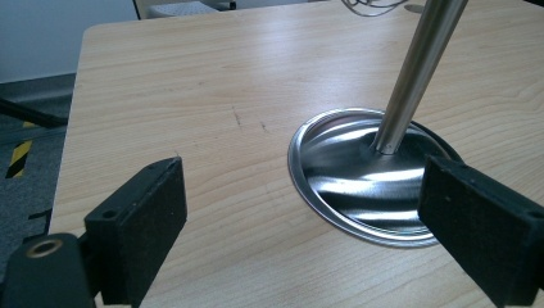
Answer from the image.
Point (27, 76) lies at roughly 1208 millimetres from the camera.
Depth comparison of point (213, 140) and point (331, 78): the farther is point (331, 78).
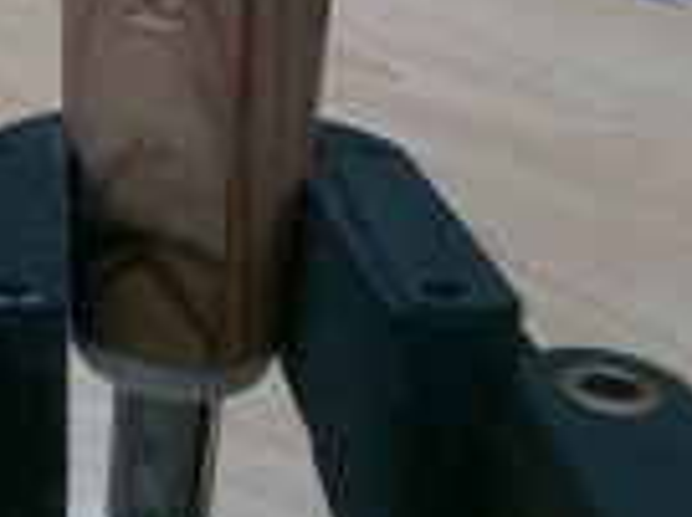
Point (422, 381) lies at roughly 79 millimetres from the camera.
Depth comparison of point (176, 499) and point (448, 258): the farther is point (176, 499).
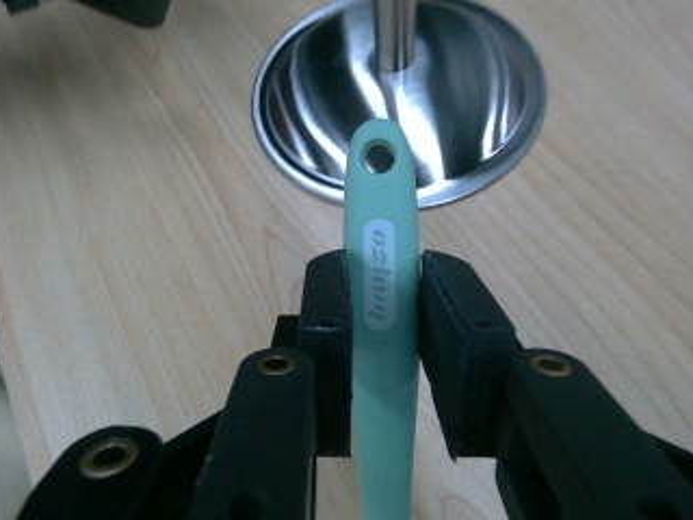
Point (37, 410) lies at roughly 190 millimetres from the camera.
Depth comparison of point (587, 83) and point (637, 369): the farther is point (587, 83).
